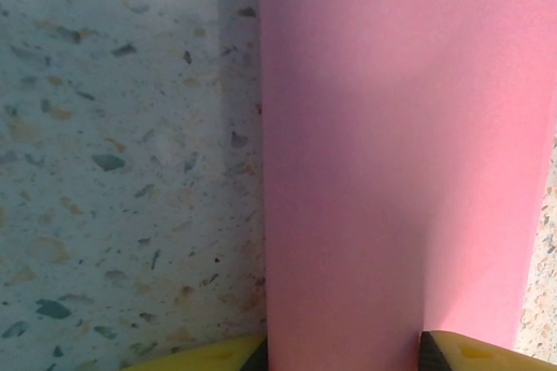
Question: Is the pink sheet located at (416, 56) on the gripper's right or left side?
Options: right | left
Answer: right

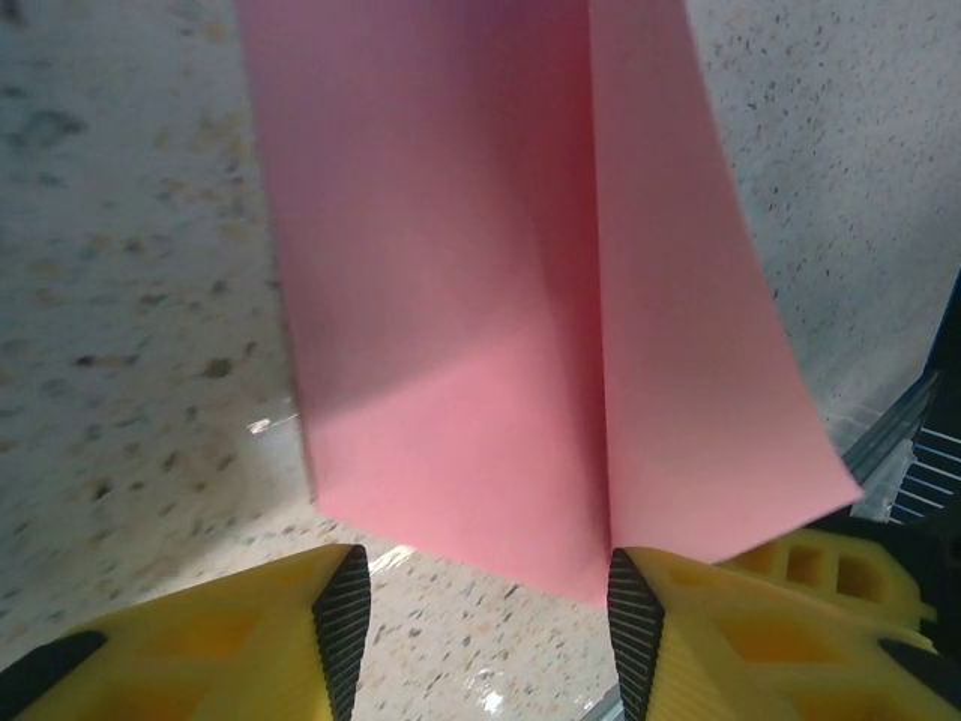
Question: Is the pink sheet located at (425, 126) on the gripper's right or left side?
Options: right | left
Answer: left

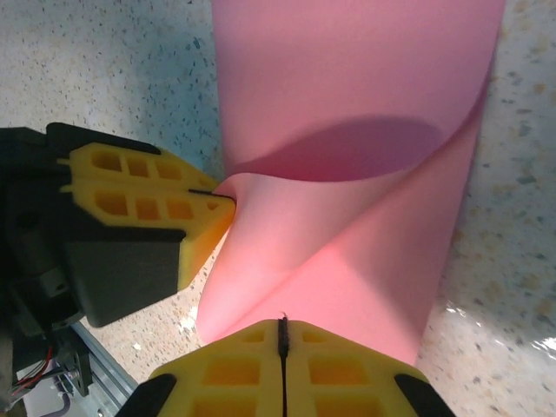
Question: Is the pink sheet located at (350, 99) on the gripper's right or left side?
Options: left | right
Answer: right

